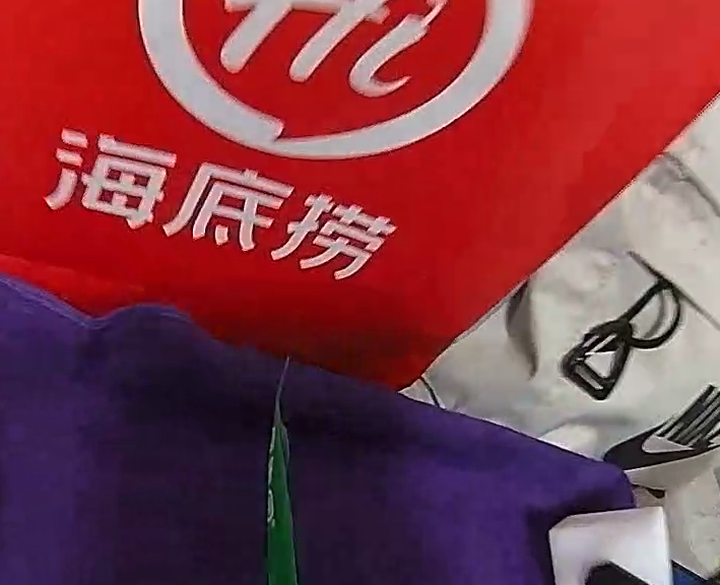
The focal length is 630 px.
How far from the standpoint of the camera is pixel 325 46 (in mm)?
137

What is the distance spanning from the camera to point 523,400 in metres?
0.281

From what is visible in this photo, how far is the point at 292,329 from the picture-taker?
215 mm

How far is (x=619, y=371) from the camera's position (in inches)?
10.90

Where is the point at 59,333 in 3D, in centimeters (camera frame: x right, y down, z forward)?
(-9.0, 0.9, 17.4)

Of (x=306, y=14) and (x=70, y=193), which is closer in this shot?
(x=306, y=14)

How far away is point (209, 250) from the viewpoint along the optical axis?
180mm

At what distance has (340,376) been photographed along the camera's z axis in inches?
9.19

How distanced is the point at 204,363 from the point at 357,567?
9.6 centimetres

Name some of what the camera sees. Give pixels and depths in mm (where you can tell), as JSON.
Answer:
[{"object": "thin green packet", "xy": [286, 575]}, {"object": "purple towel", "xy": [139, 555], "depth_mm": 175}, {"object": "red paper bag", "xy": [291, 67], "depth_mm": 139}]

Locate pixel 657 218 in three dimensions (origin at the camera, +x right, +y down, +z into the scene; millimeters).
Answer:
(131, -40, 256)

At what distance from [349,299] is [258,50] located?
95 mm

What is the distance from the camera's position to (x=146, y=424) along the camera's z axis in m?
0.201

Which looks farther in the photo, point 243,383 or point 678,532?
point 678,532

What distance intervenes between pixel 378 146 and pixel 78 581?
15.2 cm

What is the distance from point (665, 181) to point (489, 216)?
4.55 inches

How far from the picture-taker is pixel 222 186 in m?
0.163

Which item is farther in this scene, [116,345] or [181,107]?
[116,345]
